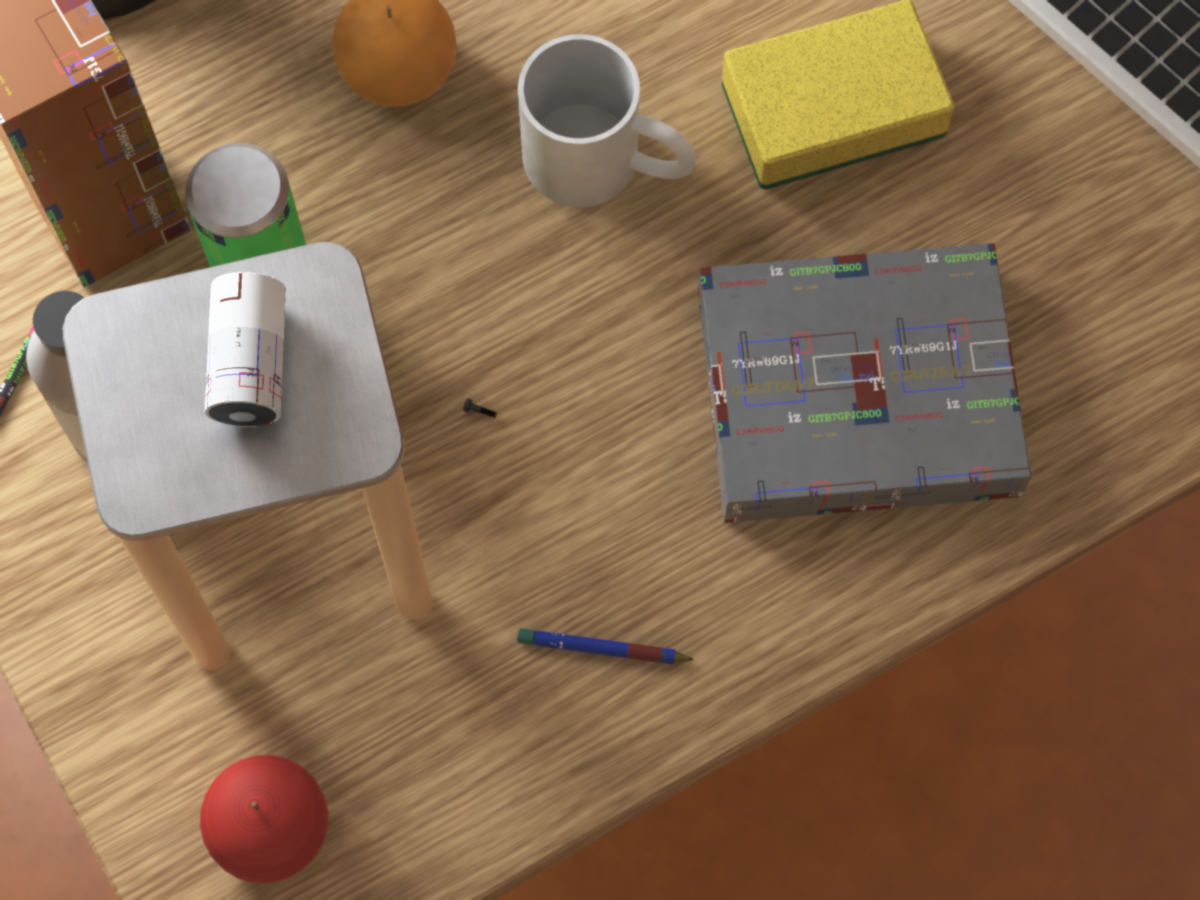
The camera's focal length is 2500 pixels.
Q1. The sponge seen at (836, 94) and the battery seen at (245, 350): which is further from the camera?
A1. the sponge

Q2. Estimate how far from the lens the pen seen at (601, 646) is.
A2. 1.32 m

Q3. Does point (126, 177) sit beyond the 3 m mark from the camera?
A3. no

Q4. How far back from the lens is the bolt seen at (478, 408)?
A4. 1.37 m

